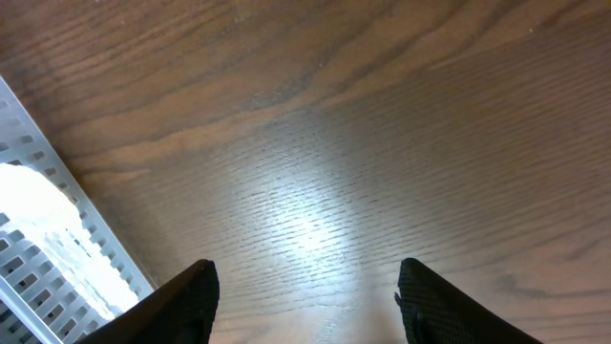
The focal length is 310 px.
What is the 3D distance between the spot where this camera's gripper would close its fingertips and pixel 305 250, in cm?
16.8

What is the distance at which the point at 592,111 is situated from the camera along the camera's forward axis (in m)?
0.198

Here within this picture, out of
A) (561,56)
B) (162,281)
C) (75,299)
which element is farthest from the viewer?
(162,281)

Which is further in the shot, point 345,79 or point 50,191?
point 50,191

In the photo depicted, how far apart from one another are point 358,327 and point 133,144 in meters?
0.251

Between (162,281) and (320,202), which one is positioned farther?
(162,281)

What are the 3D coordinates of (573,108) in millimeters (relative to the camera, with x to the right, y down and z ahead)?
(175, -40, 198)

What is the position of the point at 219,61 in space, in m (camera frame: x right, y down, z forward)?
(-0.056, -0.073, 0.207)

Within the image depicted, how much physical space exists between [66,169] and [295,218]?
0.186m

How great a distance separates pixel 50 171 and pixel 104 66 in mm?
91

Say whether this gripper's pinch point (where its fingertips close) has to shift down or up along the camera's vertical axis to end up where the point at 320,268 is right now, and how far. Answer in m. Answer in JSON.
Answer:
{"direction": "down", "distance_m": 0.049}

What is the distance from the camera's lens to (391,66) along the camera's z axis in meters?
0.198

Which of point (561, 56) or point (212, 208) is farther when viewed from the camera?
point (212, 208)

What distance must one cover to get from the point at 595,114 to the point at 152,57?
0.966 feet

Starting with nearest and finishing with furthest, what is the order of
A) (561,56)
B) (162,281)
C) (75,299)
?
(561,56) < (75,299) < (162,281)

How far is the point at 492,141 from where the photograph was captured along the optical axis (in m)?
0.211

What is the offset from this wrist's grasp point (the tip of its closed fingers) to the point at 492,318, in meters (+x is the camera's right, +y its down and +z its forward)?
(0.037, -0.006, -0.035)

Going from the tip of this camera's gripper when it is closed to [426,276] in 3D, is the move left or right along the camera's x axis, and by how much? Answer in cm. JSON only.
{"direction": "right", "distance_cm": 3.1}

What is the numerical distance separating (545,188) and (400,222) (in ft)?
0.342

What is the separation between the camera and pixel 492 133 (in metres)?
0.209

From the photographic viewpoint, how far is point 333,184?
23.4 cm

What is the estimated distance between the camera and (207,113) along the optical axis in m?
0.221

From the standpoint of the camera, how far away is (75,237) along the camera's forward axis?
0.234 meters

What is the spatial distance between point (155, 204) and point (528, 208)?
0.954 feet

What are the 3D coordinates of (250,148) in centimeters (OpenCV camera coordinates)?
(-3.8, -1.6, 22.9)

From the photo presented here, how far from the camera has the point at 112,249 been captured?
0.258m

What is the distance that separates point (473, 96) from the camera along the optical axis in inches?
7.92
